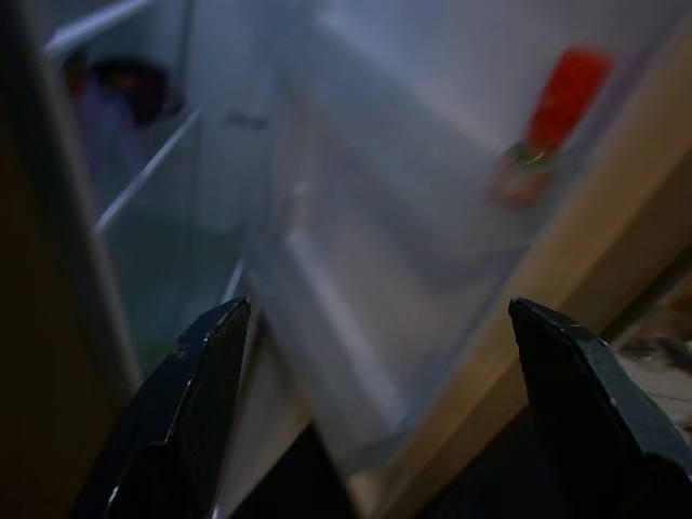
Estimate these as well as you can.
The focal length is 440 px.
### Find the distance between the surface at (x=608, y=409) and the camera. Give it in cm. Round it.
7 cm.

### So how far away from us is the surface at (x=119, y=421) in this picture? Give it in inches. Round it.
3 in.

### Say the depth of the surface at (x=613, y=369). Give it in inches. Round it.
3 in.

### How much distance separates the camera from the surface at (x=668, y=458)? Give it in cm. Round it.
6 cm.

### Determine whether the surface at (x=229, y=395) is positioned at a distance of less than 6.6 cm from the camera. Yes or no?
No.

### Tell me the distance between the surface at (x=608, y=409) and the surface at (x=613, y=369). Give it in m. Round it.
0.01 m.

